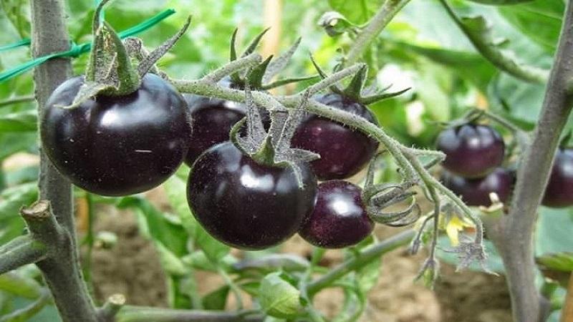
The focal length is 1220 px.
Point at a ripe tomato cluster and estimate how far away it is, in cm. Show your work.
Position in the image: (213, 159)
Opposite edges: (44, 119), (362, 202)
Apparent span = √((362 − 44)² + (202 − 119)²) = 329 px
Physical span ≈ 10.3 cm
Depth = focal length × physical span ÷ apparent span = 1220 × 10.3 ÷ 329 = 38.2 cm
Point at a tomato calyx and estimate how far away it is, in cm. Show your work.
Position in the image: (272, 137)
Opposite edges: (244, 117), (307, 162)
Apparent span = √((307 − 244)² + (162 − 117)²) = 77 px
Physical span ≈ 2.4 cm
Depth = focal length × physical span ÷ apparent span = 1220 × 2.4 ÷ 77 = 38.0 cm
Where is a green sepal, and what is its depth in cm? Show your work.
Position in the image: (112, 64)
Opposite edges: (98, 28), (123, 94)
Apparent span = √((123 − 98)² + (94 − 28)²) = 71 px
Physical span ≈ 2.1 cm
Depth = focal length × physical span ÷ apparent span = 1220 × 2.1 ÷ 71 = 36.1 cm
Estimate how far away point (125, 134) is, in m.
0.361
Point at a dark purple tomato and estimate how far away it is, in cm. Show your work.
Position in the image: (117, 137)
Opposite edges: (41, 141), (190, 132)
Apparent span = √((190 − 41)² + (141 − 132)²) = 149 px
Physical span ≈ 4.5 cm
Depth = focal length × physical span ÷ apparent span = 1220 × 4.5 ÷ 149 = 36.8 cm
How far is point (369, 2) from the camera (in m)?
0.565
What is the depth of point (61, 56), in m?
0.414
